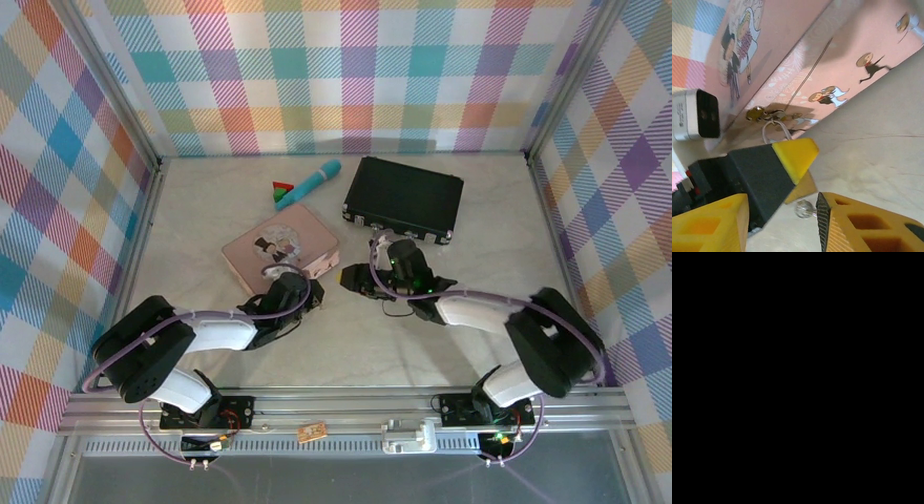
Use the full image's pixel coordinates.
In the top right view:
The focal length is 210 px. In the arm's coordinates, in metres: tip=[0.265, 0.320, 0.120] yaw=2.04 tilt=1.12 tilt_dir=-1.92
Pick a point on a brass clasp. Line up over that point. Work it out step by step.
Brass clasp: pixel (755, 112)
Spot straight below the gripper: (902, 193)
Gap right in the picture ≈ -0.071 m
Gap up in the picture ≈ 0.068 m
Picture right, in the arm's axes = (cos(yaw), sin(yaw)) = (cos(2.04), sin(2.04)) = (-0.452, 0.892)
Picture up, in the arm's axes = (-sin(yaw), cos(yaw)) = (-0.892, -0.452)
Move = gap right × picture right + gap up × picture up = -0.071 × (-0.452, 0.892) + 0.068 × (-0.892, -0.452) = (-0.029, -0.094) m
Goal = tip + move = (0.265, 0.320) + (-0.029, -0.094) = (0.236, 0.226) m
Length of the move = √((-0.029)² + (-0.094)²) = 0.098 m
Lined up before moving (within 0.02 m)? 0.098 ≥ 0.02, so no
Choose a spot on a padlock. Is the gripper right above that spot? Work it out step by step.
Padlock: pixel (772, 131)
Spot straight below the gripper: (902, 193)
Gap right in the picture ≈ -0.092 m
Gap up in the picture ≈ 0.059 m
Picture right, in the arm's axes = (cos(yaw), sin(yaw)) = (cos(2.04), sin(2.04)) = (-0.452, 0.892)
Picture up, in the arm's axes = (-sin(yaw), cos(yaw)) = (-0.892, -0.452)
Move = gap right × picture right + gap up × picture up = -0.092 × (-0.452, 0.892) + 0.059 × (-0.892, -0.452) = (-0.011, -0.109) m
Goal = tip + move = (0.265, 0.320) + (-0.011, -0.109) = (0.254, 0.211) m
Length of the move = √((-0.011)² + (-0.109)²) = 0.110 m
Lined up (within 0.02 m)? 0.110 ≥ 0.02, so no
